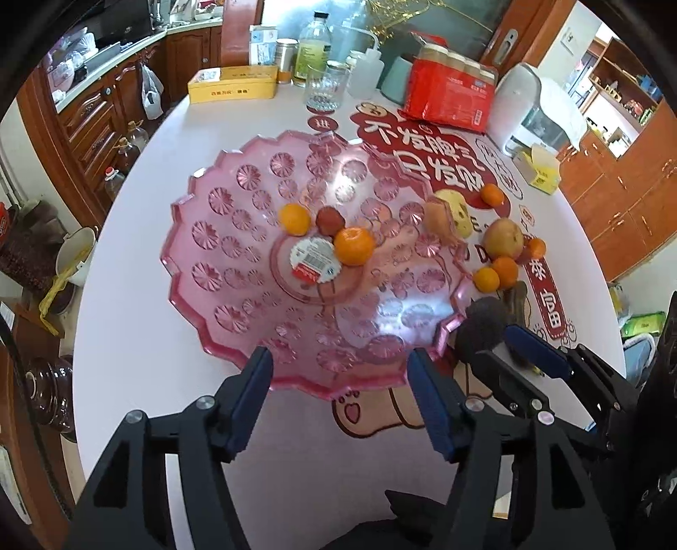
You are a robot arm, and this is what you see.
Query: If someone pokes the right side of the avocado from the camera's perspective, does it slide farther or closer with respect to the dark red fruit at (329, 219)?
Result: closer
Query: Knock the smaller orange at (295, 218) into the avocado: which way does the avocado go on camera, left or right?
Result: right
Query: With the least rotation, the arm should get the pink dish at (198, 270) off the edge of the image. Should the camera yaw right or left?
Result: right
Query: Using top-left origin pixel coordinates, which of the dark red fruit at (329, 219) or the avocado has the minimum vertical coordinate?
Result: the dark red fruit
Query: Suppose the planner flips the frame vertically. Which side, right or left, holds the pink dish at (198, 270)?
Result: left
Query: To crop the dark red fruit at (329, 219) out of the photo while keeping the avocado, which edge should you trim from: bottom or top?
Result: top
